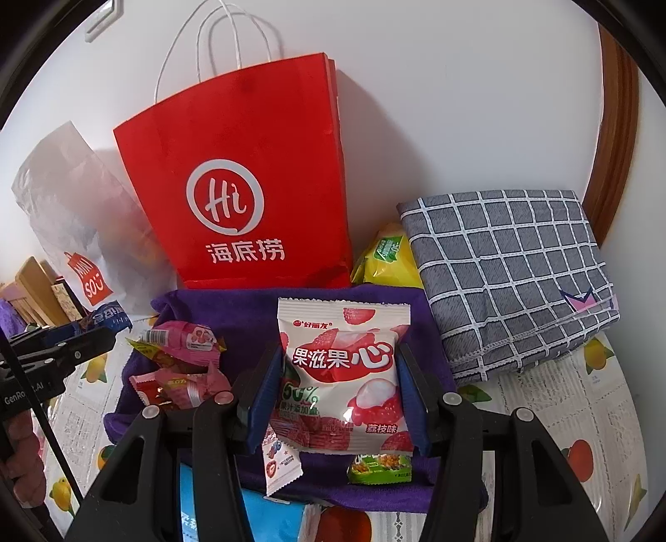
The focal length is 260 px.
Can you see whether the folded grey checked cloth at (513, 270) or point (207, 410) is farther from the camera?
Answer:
folded grey checked cloth at (513, 270)
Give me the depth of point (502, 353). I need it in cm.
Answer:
20.6
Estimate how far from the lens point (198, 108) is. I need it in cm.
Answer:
15.6
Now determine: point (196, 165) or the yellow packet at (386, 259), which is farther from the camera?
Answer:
yellow packet at (386, 259)
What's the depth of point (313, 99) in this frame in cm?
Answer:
16.3
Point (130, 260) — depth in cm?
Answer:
25.4
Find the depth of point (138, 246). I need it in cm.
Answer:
26.2
